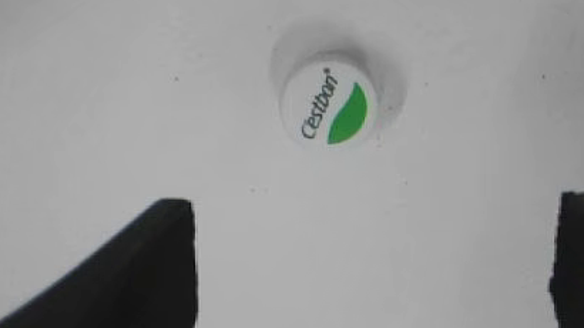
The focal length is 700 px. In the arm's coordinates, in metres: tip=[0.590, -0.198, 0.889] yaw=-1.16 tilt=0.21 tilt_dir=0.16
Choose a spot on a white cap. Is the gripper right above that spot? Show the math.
White cap: pixel (329, 103)
Spot straight below the gripper: (358, 116)
Gap right in the picture ≈ -0.008 m
Gap up in the picture ≈ 0.004 m
Picture right, in the arm's axes = (cos(yaw), sin(yaw)) = (cos(-1.16), sin(-1.16)) = (0.399, -0.917)
Picture up, in the arm's axes = (-sin(yaw), cos(yaw)) = (0.917, 0.399)
Move = gap right * picture right + gap up * picture up = -0.008 * (0.399, -0.917) + 0.004 * (0.917, 0.399) = (0.000, 0.009) m
Target = tip + move = (0.590, -0.198) + (0.000, 0.009) = (0.590, -0.189) m
Length of the move = sqrt(0.000^2 + 0.009^2) = 0.009 m
Lined up (within 0.02 m)? 0.009 < 0.02, so yes
